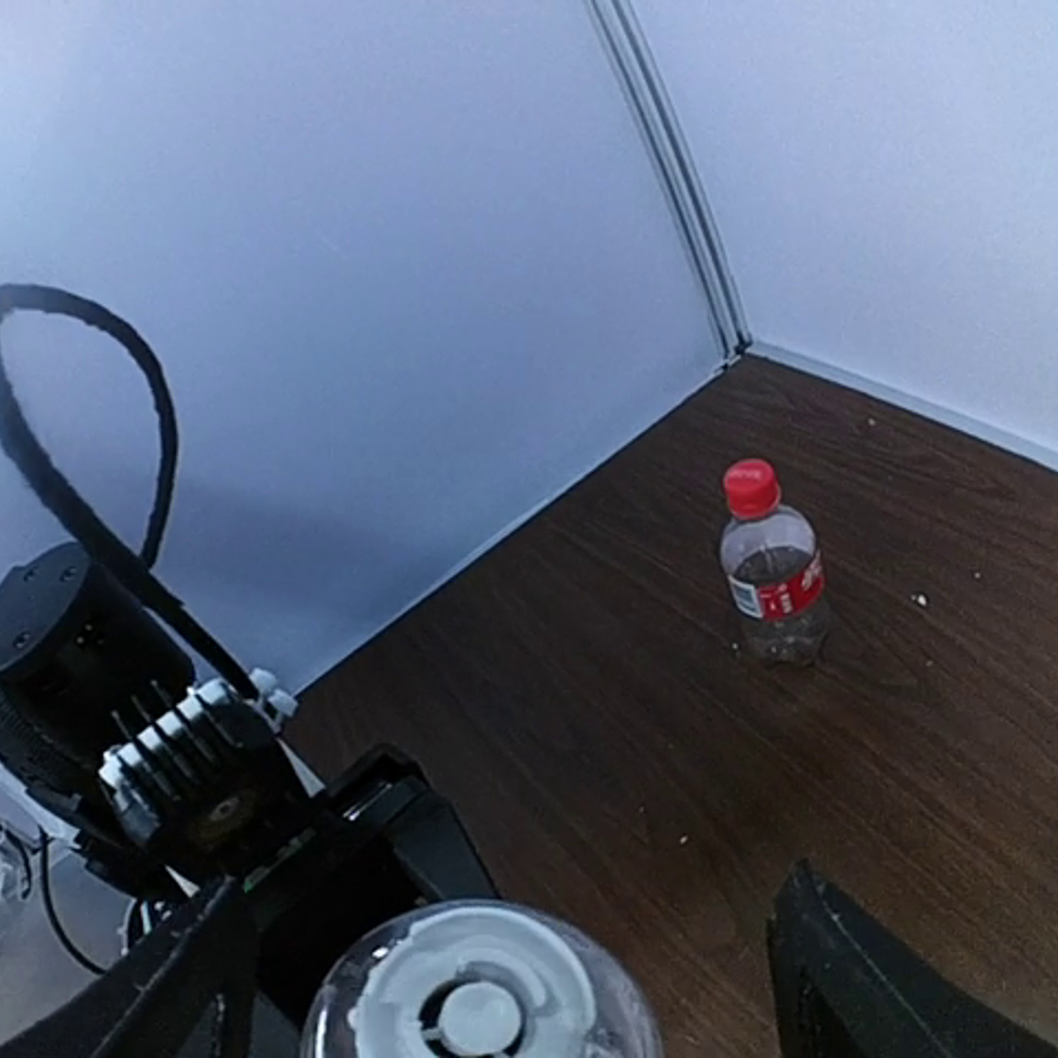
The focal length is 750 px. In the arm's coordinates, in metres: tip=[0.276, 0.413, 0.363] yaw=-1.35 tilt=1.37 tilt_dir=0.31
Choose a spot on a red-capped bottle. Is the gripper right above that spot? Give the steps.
Red-capped bottle: at (772, 563)
Where the gripper would land: (598, 992)
Error right in the image ≈ 0.074 m
Error up in the image ≈ 0.286 m
Image right, in the arm's axes = (cos(yaw), sin(yaw)) = (cos(-1.35), sin(-1.35)) = (0.219, -0.976)
Image up, in the arm's axes = (-sin(yaw), cos(yaw)) = (0.976, 0.219)
Move = error right × image right + error up × image up = 0.074 × (0.219, -0.976) + 0.286 × (0.976, 0.219) = (0.295, -0.010) m
Target = tip + move = (0.276, 0.413) + (0.295, -0.010) = (0.571, 0.403) m
Distance to move = √(0.295² + (-0.010)²) = 0.295 m
Lined up (within 0.02 m)? 0.295 ≥ 0.02, so no
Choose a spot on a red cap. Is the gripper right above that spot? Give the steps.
Red cap: at (752, 490)
Where the gripper would land: (598, 992)
Error right in the image ≈ 0.076 m
Error up in the image ≈ 0.296 m
Image right, in the arm's axes = (cos(yaw), sin(yaw)) = (cos(-1.35), sin(-1.35)) = (0.219, -0.976)
Image up, in the arm's axes = (-sin(yaw), cos(yaw)) = (0.976, 0.219)
Move = error right × image right + error up × image up = 0.076 × (0.219, -0.976) + 0.296 × (0.976, 0.219) = (0.306, -0.009) m
Target = tip + move = (0.276, 0.413) + (0.306, -0.009) = (0.582, 0.404) m
Distance to move = √(0.306² + (-0.009)²) = 0.306 m
Lined up (within 0.02 m)? 0.306 ≥ 0.02, so no
